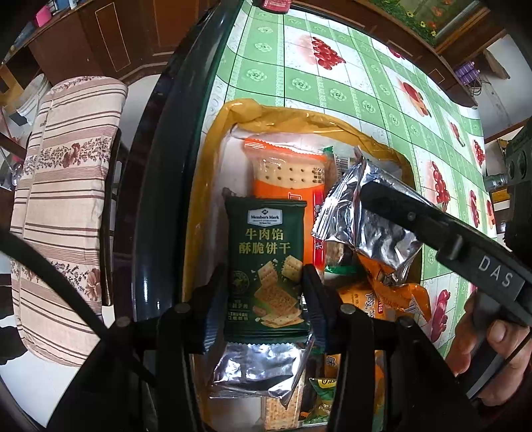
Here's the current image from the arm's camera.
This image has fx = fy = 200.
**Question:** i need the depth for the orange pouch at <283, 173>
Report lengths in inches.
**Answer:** About 5.7 inches

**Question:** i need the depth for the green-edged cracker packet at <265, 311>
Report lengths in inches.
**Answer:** About 4.3 inches

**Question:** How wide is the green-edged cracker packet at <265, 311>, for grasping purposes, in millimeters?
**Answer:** About 42 millimeters

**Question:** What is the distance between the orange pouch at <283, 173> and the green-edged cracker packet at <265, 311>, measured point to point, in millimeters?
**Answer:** About 94 millimeters

